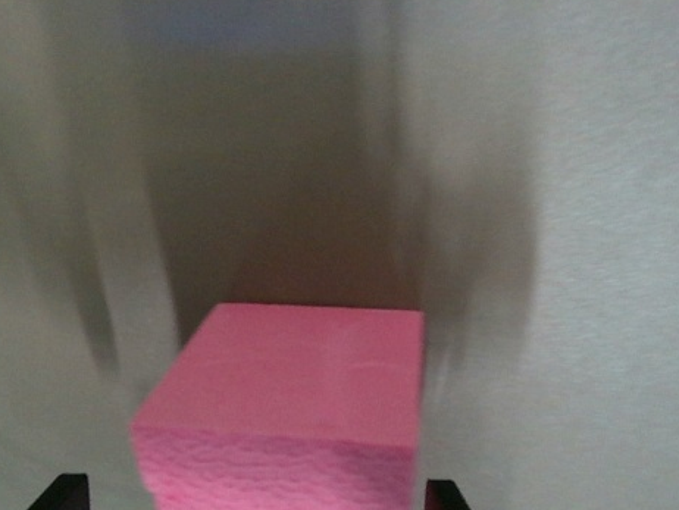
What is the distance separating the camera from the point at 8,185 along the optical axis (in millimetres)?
168

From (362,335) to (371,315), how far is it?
1.1 centimetres

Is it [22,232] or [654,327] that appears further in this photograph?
[22,232]

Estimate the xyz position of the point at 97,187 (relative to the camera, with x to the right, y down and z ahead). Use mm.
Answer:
(-71, -20, 162)

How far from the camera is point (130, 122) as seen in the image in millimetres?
153

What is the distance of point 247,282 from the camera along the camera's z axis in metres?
0.16

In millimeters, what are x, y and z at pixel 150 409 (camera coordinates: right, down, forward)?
(-41, 34, 119)

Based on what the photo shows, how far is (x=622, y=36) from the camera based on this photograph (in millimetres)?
126

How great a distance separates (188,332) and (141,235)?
0.110 ft

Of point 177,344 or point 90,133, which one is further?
point 177,344

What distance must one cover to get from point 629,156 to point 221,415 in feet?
0.35

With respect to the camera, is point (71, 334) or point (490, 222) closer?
point (490, 222)

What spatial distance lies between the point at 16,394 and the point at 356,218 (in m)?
0.15

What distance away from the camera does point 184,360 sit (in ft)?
0.45

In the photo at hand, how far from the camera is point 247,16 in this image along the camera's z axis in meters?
0.14

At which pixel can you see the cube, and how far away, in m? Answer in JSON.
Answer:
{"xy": [287, 485], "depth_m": 0.114}

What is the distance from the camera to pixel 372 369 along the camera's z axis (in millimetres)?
132

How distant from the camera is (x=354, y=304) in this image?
161 mm
